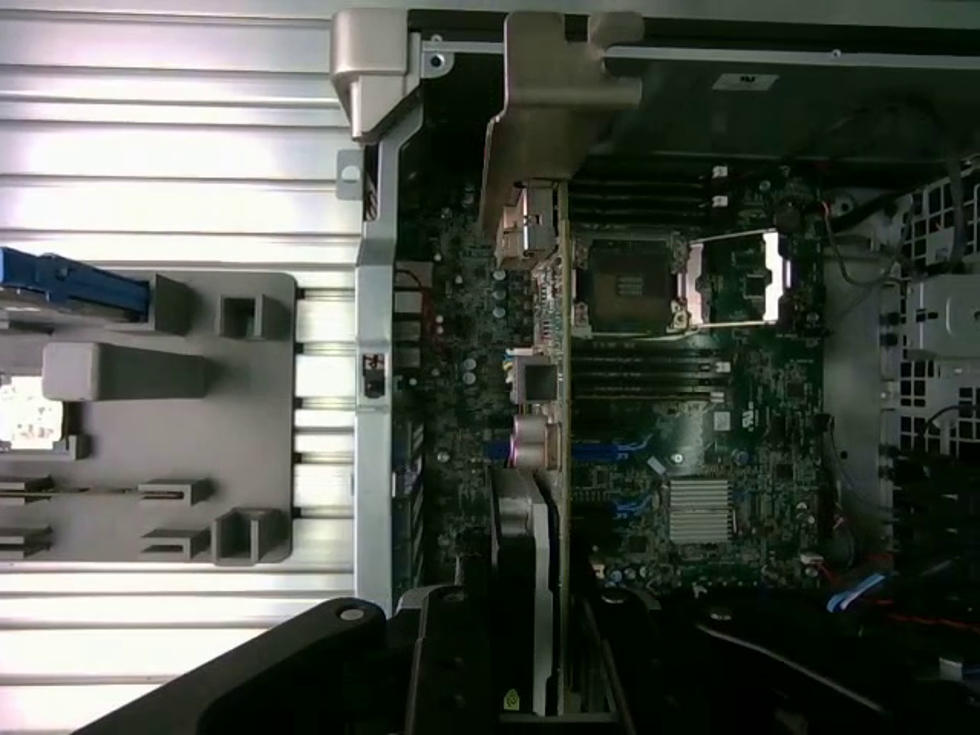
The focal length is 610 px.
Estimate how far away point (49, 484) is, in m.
0.420
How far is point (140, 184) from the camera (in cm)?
43.5
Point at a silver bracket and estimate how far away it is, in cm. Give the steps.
Location: (375, 57)
Edge pixels: (331, 75), (418, 75)
Apparent size = 418 - 331 = 87 px
Physical size: about 4.0 cm
Distance from the camera = focal length * physical size / apparent size = 610 * 4.0 / 87 = 28.0 cm
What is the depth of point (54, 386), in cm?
28.8
